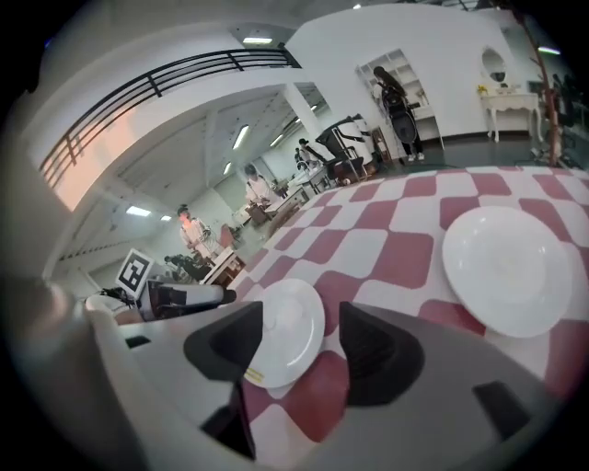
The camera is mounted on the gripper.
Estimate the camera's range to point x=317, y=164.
270.1cm
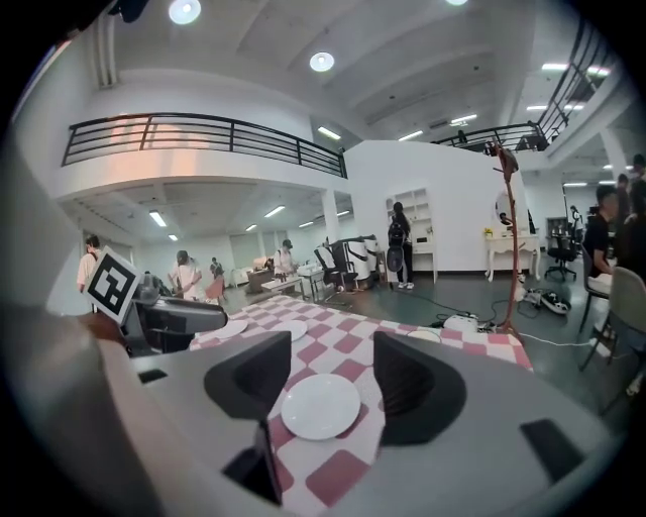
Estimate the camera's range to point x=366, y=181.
367.9cm
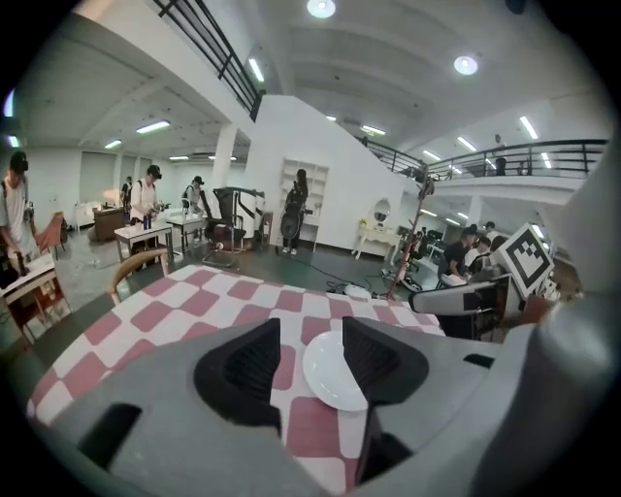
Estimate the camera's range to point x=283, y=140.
296.2cm
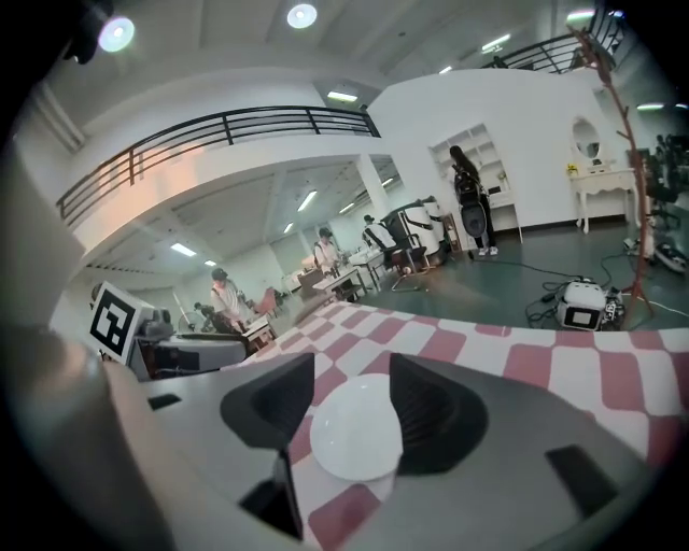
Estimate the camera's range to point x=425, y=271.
233.7cm
